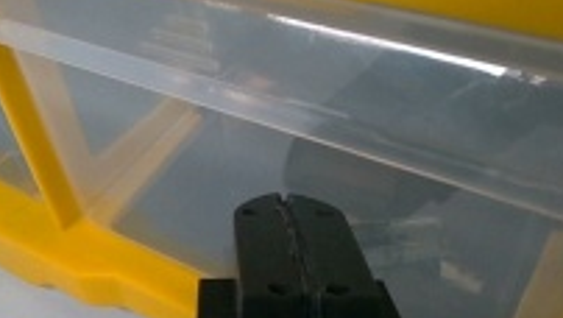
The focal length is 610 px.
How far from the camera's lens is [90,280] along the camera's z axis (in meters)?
0.150

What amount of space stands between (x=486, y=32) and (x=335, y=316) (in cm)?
3.7

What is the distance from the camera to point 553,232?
8.4cm

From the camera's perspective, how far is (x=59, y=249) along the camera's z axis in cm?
15.5

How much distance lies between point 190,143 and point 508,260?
0.051 m

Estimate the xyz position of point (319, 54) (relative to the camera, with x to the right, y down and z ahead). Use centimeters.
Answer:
(0.4, -1.3, 7.6)

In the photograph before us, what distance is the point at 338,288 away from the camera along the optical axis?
0.077m

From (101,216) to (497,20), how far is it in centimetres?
11.6

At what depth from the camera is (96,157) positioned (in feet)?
0.451

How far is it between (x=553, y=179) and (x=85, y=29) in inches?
2.70

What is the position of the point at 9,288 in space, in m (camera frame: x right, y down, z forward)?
(-0.082, 0.039, 0.175)

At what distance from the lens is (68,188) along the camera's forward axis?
15.0 cm

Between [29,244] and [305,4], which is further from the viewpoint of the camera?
[29,244]

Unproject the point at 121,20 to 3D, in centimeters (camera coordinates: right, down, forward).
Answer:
(-2.4, -2.0, 8.9)

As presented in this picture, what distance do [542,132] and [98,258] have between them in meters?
0.116

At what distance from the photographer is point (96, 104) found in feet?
0.409

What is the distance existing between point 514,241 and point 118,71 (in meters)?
0.064

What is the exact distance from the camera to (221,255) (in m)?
0.128

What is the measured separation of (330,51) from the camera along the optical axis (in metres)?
0.075

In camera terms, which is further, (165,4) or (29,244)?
(29,244)
